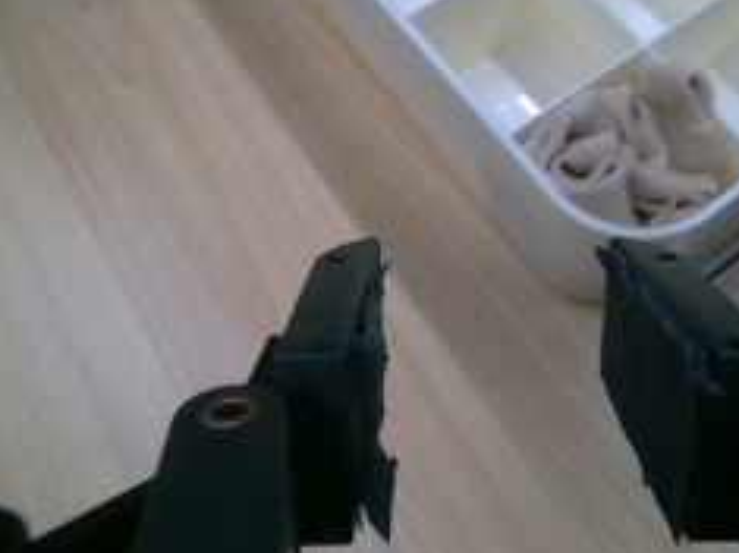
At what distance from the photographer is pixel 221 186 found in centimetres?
27.5

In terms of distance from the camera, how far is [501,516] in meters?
0.218

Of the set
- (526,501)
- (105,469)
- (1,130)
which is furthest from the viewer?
(1,130)

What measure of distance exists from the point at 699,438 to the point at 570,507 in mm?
161

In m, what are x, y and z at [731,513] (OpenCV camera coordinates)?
(0.038, 0.025, 0.069)

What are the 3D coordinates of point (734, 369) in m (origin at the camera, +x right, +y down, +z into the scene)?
(0.036, 0.009, 0.065)

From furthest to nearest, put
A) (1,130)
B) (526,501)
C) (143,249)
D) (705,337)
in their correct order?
(1,130)
(143,249)
(526,501)
(705,337)

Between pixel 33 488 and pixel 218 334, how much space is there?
3.12 inches

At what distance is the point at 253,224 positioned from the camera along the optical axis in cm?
26.7

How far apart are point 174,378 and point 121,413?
0.071ft

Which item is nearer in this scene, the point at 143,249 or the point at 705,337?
the point at 705,337

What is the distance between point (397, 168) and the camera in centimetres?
26.4

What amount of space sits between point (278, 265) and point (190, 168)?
0.058 meters

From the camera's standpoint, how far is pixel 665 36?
8.15 inches

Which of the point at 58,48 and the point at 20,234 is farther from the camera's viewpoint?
the point at 58,48

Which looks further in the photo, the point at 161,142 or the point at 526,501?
the point at 161,142

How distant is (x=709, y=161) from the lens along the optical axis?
7.89 inches

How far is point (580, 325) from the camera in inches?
9.14

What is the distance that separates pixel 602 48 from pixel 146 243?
184 millimetres

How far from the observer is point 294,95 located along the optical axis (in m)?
0.283

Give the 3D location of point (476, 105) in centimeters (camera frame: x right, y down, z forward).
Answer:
(2.8, -4.5, 17.6)

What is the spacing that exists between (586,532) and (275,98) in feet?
0.657

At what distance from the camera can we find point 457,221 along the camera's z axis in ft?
0.828
